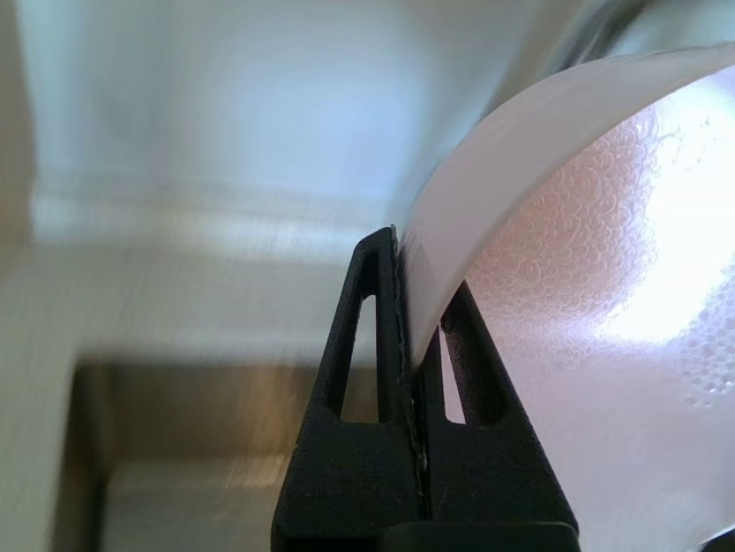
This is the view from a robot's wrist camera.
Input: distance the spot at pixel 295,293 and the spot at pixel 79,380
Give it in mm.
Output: 168 millimetres
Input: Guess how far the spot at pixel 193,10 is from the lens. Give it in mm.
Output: 358 millimetres
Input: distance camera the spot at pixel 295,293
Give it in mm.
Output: 457 millimetres
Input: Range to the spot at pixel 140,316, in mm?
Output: 395 millimetres
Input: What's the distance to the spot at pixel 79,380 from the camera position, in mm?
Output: 361 millimetres
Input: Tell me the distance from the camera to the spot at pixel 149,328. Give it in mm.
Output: 391 millimetres
